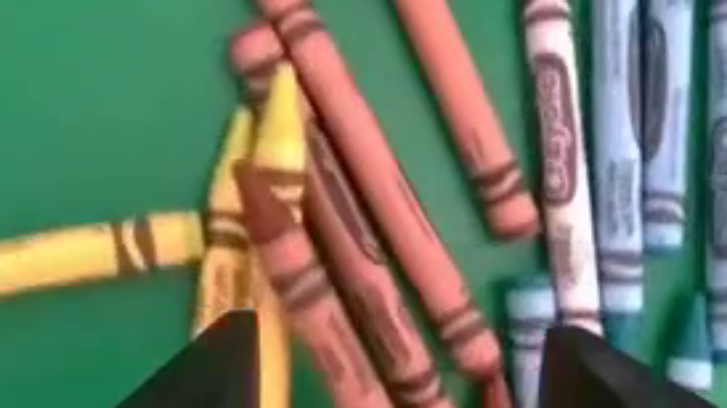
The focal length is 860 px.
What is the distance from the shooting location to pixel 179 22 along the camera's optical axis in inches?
6.09

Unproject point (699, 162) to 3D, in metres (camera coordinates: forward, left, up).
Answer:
(0.185, -0.070, 0.009)

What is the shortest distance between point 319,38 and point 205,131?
26 mm

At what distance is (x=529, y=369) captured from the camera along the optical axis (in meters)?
0.166

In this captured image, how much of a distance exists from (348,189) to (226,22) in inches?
1.48

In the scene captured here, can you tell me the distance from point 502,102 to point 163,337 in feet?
0.262

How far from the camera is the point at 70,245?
0.470 feet

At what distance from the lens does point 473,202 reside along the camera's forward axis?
16.9 centimetres

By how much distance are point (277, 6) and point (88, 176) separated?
4.5 cm

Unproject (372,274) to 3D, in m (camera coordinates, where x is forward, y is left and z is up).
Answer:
(0.157, -0.001, -0.013)

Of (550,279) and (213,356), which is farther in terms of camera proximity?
(550,279)

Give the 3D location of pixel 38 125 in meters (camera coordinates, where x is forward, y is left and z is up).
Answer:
(0.146, 0.056, 0.013)

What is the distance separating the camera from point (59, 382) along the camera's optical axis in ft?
0.513

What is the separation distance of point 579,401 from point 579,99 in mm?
96

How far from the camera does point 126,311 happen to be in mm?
162

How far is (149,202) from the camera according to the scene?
151mm

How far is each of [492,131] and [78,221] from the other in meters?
0.077

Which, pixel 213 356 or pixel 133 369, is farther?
pixel 133 369

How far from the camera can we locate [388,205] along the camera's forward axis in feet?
0.520

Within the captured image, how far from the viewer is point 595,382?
90mm
